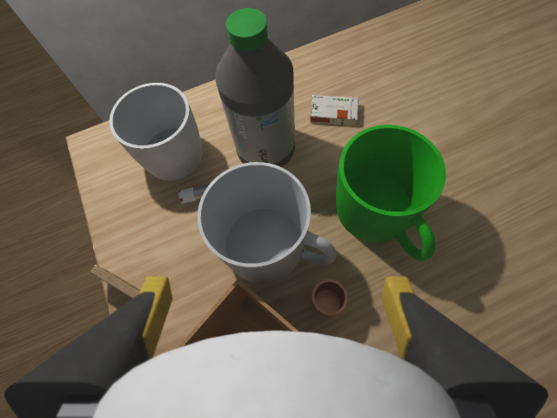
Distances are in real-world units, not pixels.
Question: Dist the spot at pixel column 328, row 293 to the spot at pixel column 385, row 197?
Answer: Approx. 4.6 in

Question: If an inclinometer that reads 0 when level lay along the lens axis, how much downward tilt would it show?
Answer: Approx. 66°

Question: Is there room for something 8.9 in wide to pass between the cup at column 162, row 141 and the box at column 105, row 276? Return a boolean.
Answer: False

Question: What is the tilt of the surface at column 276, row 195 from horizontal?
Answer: Approx. 86°

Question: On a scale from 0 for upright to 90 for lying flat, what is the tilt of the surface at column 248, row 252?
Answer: Approx. 90°

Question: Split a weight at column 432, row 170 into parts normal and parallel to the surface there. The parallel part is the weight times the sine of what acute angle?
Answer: Approx. 89°

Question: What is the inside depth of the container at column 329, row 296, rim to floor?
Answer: Approx. 1.2 in

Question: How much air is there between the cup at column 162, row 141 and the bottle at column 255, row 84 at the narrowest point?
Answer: Approx. 1.3 in

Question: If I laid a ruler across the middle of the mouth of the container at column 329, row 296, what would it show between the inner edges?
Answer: Approx. 1.0 in

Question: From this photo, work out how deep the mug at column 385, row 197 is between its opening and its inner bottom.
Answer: Approx. 3.0 in

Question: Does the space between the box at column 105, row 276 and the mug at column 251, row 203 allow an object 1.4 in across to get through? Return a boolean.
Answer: True

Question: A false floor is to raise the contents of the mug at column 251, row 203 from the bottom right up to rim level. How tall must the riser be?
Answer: Approx. 3.2 in

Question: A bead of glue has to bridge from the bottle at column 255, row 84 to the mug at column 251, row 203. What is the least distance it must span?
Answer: Approx. 1.6 in

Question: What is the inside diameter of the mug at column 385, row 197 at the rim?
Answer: Approx. 3.2 in

